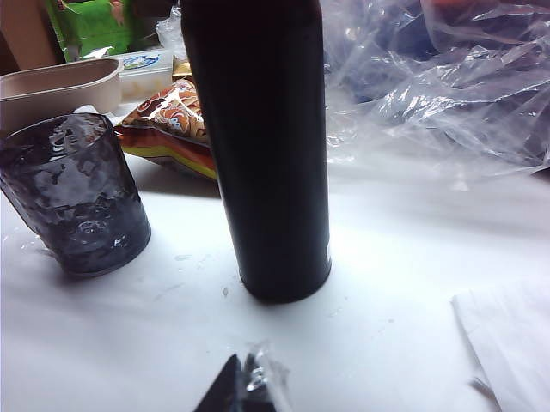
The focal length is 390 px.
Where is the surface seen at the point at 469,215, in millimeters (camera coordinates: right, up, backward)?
(145, -8, -300)

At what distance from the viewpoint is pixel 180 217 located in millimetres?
339

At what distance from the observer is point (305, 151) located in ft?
0.646

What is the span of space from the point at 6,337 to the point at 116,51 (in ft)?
1.956

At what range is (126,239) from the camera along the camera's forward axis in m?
0.294

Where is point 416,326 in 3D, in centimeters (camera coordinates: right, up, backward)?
(8.0, -7.1, -23.0)

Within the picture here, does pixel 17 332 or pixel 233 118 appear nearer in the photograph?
pixel 233 118

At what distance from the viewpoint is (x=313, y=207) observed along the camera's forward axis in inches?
8.67

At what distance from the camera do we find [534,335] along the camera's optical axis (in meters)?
0.210

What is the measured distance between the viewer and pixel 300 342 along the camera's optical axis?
230mm

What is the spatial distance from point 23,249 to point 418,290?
31.3 cm

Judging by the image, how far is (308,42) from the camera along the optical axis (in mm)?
169

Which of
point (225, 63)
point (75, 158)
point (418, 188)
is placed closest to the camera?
point (225, 63)

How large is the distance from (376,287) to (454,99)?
15.6 cm

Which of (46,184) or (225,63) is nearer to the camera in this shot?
(225,63)

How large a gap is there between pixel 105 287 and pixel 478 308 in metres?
0.247

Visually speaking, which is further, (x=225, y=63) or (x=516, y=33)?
(x=516, y=33)

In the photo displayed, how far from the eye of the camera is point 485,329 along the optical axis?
21.9 cm

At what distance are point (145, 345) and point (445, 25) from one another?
331 millimetres

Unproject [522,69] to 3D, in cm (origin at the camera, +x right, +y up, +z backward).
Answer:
(17.5, 9.8, -28.3)

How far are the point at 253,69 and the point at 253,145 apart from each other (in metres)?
0.036

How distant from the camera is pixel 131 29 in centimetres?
74.0

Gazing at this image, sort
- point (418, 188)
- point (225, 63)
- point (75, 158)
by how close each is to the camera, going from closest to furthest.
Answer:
point (225, 63) → point (75, 158) → point (418, 188)
